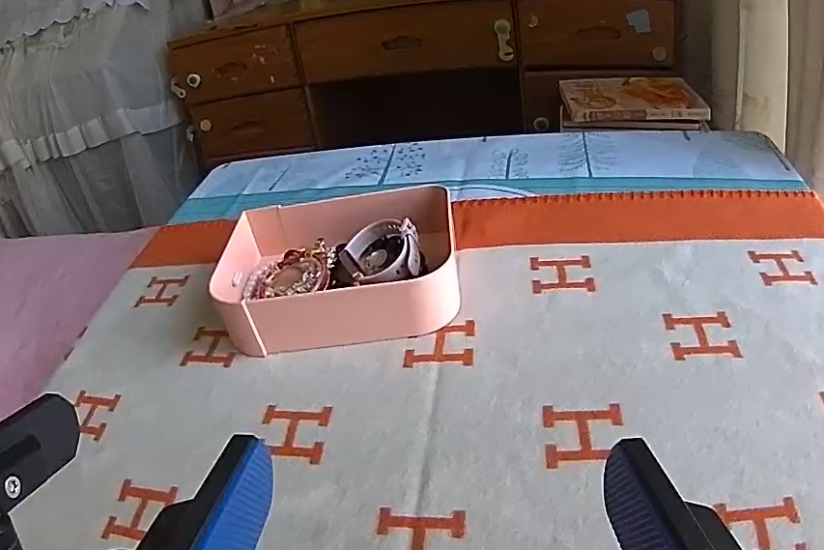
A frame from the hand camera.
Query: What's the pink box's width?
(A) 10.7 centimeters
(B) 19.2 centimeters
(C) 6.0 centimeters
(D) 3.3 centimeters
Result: (B)
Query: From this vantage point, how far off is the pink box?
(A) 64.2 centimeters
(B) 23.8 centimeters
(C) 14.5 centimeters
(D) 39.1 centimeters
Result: (D)
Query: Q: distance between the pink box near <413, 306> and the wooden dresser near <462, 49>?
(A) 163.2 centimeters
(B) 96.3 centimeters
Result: (B)
